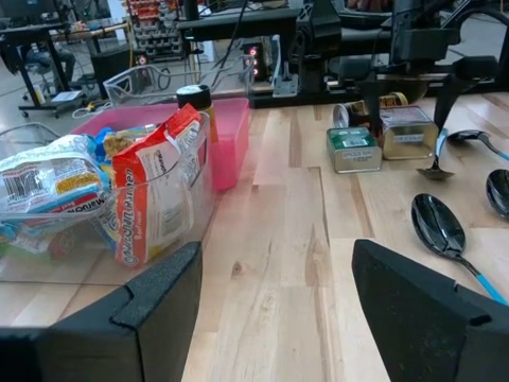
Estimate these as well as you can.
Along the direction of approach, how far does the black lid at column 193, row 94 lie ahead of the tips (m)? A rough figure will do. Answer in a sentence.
The approach-axis offset between the TCP and the black lid at column 193, row 94 is 0.37 metres.
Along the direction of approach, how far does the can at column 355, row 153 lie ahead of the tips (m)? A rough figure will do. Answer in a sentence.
The approach-axis offset between the TCP and the can at column 355, row 153 is 0.32 metres.
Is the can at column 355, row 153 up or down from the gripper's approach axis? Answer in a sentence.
To aim directly at the can at column 355, row 153, the end effector must shift, in its own frame, down.
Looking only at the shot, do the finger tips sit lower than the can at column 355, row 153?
Yes.
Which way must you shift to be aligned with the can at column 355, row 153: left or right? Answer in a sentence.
For alignment with the can at column 355, row 153, the direction of travel is right.
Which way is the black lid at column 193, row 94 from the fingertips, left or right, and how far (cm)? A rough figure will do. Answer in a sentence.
To be in line with the black lid at column 193, row 94, the fingertips should slide 8 centimetres left.
